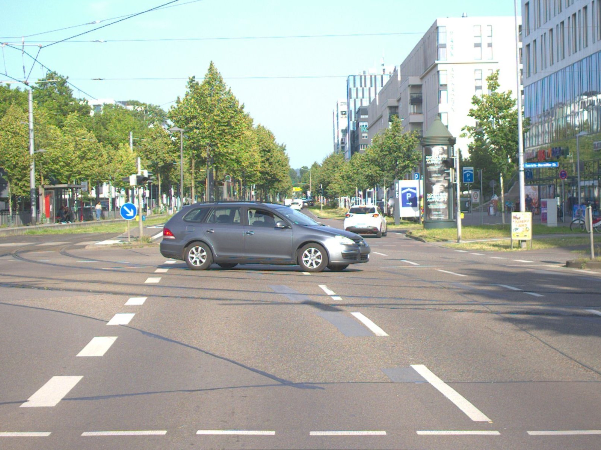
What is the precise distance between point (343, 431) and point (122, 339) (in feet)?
18.5

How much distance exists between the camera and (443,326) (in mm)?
14700

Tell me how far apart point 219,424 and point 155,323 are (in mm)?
6971

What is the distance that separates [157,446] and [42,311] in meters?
9.77

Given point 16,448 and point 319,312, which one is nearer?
point 16,448

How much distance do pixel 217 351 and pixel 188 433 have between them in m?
4.30

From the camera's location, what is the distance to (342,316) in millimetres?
15985

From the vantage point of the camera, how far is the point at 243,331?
47.1 ft

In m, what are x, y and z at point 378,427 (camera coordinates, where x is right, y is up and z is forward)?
(0.52, -1.33, 8.47)

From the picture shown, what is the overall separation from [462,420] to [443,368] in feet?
8.53

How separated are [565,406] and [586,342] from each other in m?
4.00

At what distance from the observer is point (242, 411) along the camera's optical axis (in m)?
9.04

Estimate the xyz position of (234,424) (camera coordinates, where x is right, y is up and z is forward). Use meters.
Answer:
(-0.44, -1.32, 8.57)

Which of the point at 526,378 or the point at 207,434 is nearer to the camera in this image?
the point at 207,434

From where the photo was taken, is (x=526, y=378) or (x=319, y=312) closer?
(x=526, y=378)

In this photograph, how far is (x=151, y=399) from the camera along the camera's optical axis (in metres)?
9.69

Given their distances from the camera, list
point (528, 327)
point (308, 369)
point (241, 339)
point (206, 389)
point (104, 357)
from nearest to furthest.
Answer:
point (206, 389), point (308, 369), point (104, 357), point (241, 339), point (528, 327)

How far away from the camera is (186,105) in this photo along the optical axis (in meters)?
65.5

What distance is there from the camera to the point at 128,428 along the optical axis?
833cm

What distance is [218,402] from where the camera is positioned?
31.1 ft

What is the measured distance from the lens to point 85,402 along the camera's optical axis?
9.48 meters

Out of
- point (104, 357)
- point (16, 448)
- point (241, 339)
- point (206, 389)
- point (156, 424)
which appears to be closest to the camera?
point (16, 448)

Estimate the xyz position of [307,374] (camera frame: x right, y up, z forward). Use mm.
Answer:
(58, -1267, 11000)
